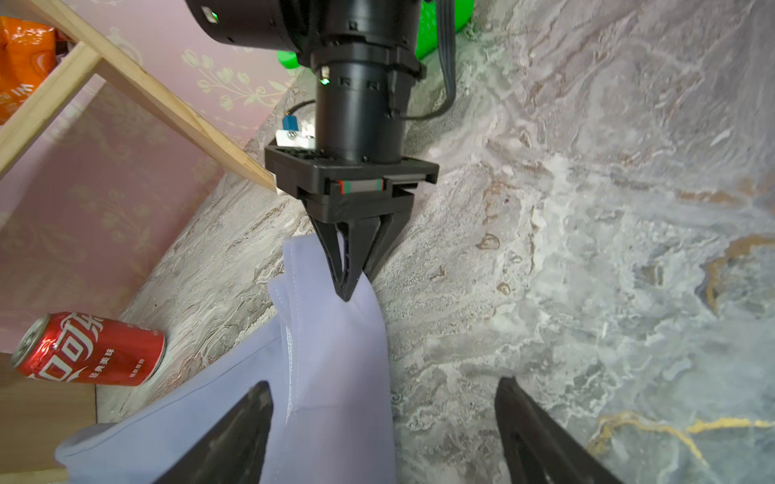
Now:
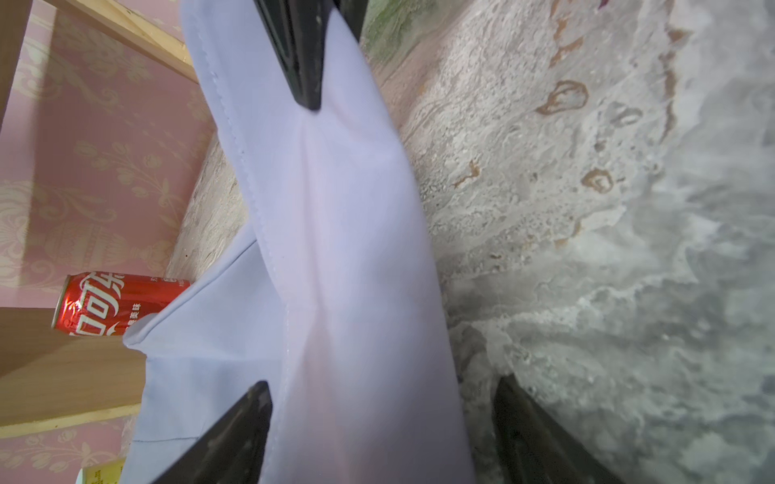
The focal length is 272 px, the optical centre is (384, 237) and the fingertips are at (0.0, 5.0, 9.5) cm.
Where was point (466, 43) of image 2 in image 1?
[439, 196]
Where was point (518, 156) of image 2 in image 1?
[466, 268]
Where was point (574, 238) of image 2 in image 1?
[493, 317]
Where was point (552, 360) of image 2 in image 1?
[482, 385]
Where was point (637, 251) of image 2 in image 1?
[520, 326]
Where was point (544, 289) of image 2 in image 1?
[478, 345]
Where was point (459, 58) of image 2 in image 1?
[434, 203]
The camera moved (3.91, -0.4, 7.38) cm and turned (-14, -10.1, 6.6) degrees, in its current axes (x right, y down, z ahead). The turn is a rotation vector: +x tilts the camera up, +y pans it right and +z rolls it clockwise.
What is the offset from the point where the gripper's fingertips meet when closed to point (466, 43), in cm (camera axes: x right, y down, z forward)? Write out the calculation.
Same point in image 1: (439, 196)
Lens distortion: small, but non-square pixels can throw off triangulation
Depth ≈ 13.9 cm
Right of the camera ≈ 4.2 cm
Down from the camera ≈ -9.3 cm
Offset = (right, down, depth) - fingertips = (4.2, -9.3, 13.9) - (0.0, 5.0, 9.5) = (4.2, -14.3, 4.4) cm
Would the fingertips close on that exact spot? no
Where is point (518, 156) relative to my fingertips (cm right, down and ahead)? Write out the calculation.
Same point in image 1: (466, 268)
Lens distortion: small, but non-square pixels can throw off triangulation
Depth ≈ 11.0 cm
Right of the camera ≈ 5.4 cm
Down from the camera ≈ -3.1 cm
Offset = (right, down, depth) - fingertips = (5.4, -3.1, 11.0) - (0.0, 5.0, 9.5) = (5.4, -8.1, 1.5) cm
Would the fingertips close on that exact spot? no
